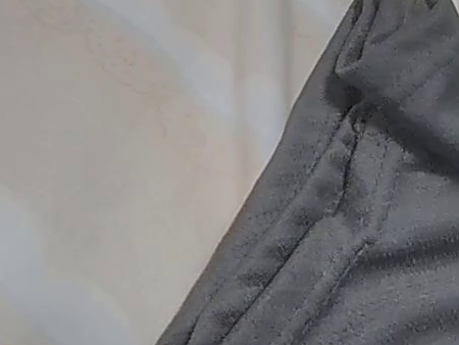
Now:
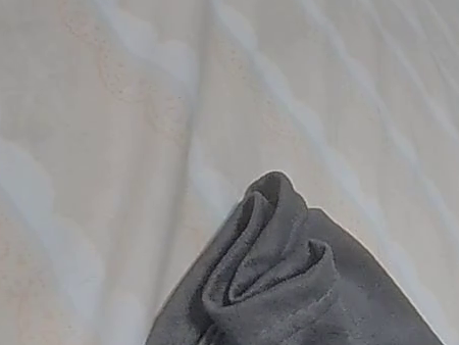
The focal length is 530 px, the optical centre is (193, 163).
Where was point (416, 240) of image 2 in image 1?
out of view
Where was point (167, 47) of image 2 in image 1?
out of view
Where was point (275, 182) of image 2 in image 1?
out of view
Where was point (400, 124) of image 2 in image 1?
out of view
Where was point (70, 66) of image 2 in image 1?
out of view
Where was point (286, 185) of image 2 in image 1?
out of view
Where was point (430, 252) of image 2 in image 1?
out of view
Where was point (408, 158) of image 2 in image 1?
out of view
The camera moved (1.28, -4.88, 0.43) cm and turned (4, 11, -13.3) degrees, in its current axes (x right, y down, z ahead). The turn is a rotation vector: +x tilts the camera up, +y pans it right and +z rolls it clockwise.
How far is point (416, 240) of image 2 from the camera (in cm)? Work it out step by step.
Match in image 1: out of view, so can't triangulate
Estimated depth ≈ 27.2 cm
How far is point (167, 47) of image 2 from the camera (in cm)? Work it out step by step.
Match in image 1: out of view, so can't triangulate
Estimated depth ≈ 21.2 cm
